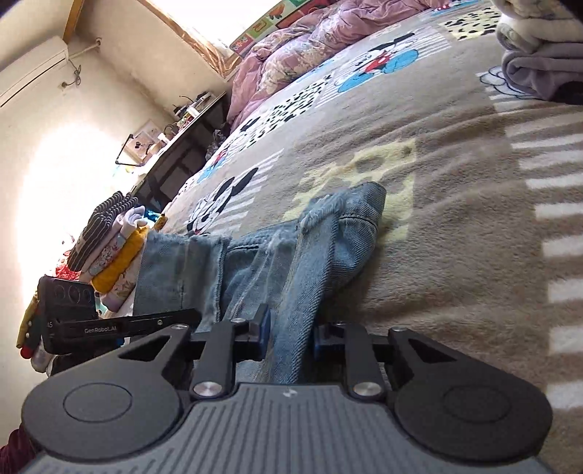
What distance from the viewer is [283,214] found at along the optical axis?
27.6 cm

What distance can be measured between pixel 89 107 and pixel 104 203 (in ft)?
5.943

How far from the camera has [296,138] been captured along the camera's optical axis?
407 millimetres

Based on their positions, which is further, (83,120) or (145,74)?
(145,74)

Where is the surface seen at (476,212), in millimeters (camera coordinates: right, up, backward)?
(106, 19, -125)

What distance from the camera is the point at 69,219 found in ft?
4.430

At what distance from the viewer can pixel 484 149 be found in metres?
0.144

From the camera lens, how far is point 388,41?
53.0 cm

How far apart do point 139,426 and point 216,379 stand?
0.024 metres

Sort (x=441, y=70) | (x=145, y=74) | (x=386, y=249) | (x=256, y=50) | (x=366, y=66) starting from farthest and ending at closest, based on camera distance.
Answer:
(x=145, y=74) > (x=256, y=50) > (x=366, y=66) > (x=441, y=70) > (x=386, y=249)

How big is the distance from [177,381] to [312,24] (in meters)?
1.517

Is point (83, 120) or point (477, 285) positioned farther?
point (83, 120)

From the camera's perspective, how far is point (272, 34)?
116.8 cm

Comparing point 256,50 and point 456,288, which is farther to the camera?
point 256,50

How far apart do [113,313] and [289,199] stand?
1.865 ft

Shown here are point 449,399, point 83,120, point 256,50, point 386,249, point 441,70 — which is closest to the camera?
point 449,399

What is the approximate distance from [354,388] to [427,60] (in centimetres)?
44.2

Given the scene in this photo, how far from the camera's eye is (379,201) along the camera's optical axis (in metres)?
0.159

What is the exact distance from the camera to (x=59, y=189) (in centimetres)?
131.6

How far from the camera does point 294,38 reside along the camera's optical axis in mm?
1077

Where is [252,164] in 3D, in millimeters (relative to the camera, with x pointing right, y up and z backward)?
(-66, 154, -494)

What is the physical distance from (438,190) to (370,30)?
1.074 m

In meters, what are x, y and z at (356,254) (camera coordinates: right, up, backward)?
(0.037, -0.005, -0.144)
